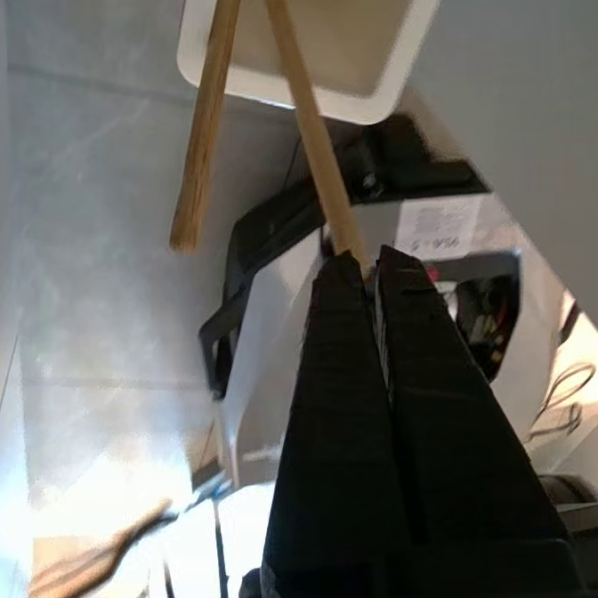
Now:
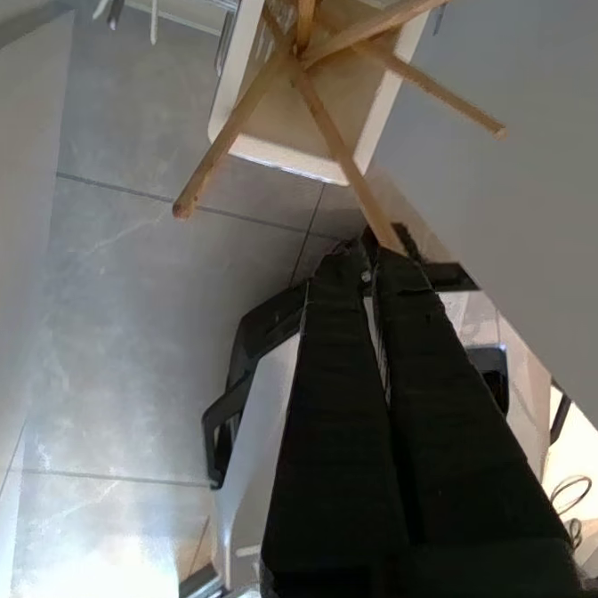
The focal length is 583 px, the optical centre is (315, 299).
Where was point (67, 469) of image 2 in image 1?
[68, 377]
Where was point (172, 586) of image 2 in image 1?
[184, 478]
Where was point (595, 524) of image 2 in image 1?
[595, 407]
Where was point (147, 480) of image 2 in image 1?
[150, 385]
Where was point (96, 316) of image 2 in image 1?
[79, 225]
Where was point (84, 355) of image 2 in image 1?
[71, 266]
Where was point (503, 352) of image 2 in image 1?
[517, 258]
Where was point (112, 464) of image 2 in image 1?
[113, 371]
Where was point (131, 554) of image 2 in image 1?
[141, 451]
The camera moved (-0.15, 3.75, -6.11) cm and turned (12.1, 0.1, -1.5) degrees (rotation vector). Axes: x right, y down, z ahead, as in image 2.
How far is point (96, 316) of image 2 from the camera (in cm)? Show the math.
Same point in image 1: (79, 225)
Lens distortion: small
Without the rotation = (79, 225) rotated by (-12.1, -0.1, 1.5) degrees = (80, 342)
Parallax in y = 342 - 316 = 26 px
Pixels from centre = 342 - 299 = 43 px
Depth = (focal length · move down - pixels from centre · move ahead) / parallax = (583 · 3.75 - 43 · (-6.11)) / 26 = (2186.25 - (-262.73)) / 26 = 2448.98 / 26 = 94.2 cm
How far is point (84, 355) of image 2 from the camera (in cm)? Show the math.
Same point in image 1: (71, 266)
Lens distortion: small
Without the rotation = (71, 266) rotated by (-12.1, -0.1, 1.5) degrees = (67, 383)
Parallax in y = 383 - 355 = 28 px
Pixels from centre = 383 - 299 = 84 px
Depth = (focal length · move down - pixels from centre · move ahead) / parallax = (583 · 3.75 - 84 · (-6.11)) / 28 = (2186.25 - (-513.24)) / 28 = 2699.49 / 28 = 96.4 cm
